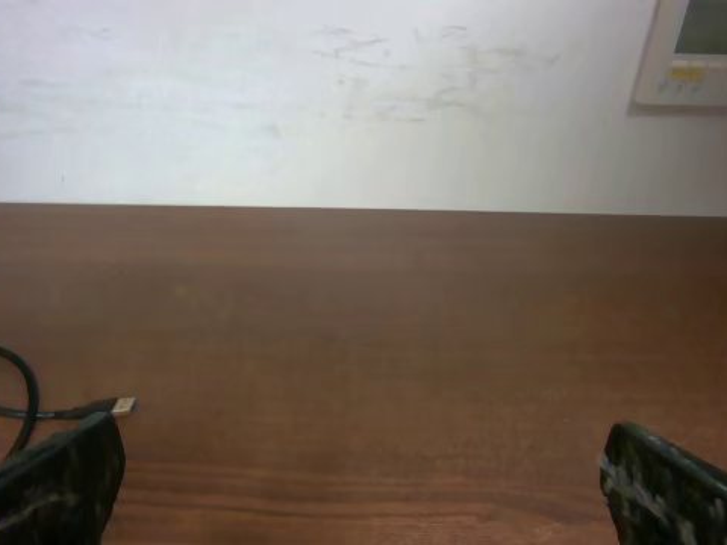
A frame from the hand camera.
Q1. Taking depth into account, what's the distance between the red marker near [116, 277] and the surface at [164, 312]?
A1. not found

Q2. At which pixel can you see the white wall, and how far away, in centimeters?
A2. [338, 91], 55.0 cm

